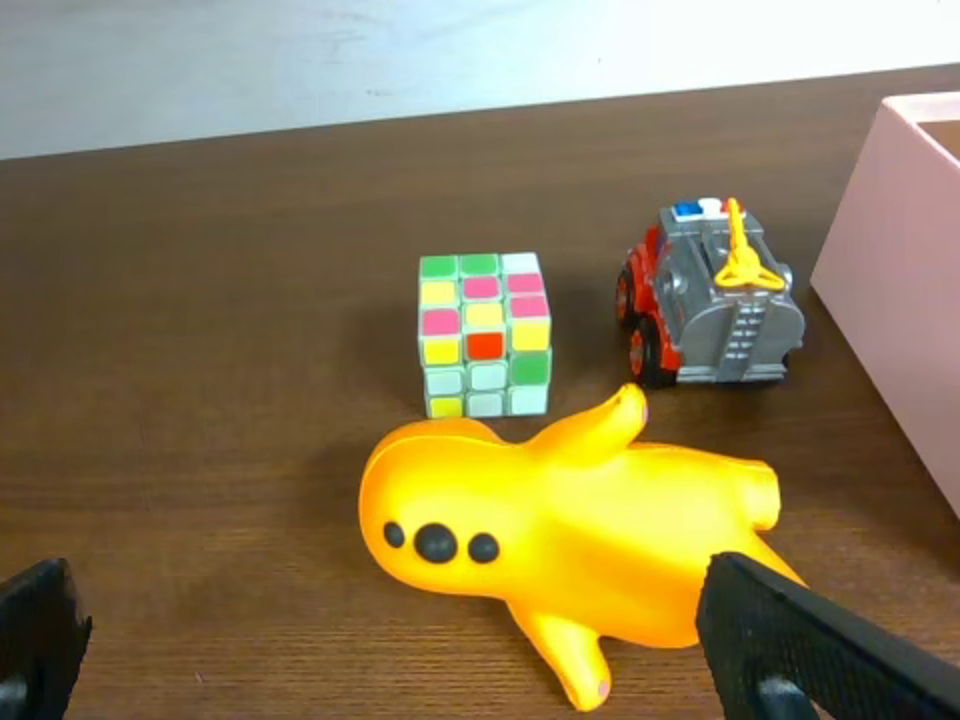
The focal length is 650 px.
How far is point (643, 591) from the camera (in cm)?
20.1
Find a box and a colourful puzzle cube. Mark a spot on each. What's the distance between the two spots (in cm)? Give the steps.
Box: pixel (927, 263), depth ≈ 25.8 cm
Colourful puzzle cube: pixel (483, 291), depth ≈ 28.9 cm
Difference in the image plane ≈ 17.5 cm
Depth difference = 28.9 - 25.8 = 3.1 cm
Distance = √(difference in the image plane² + depth difference²) = √(17.5² + 3.1²) = 17.8 cm
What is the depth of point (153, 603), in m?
0.259
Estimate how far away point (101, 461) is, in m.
0.319
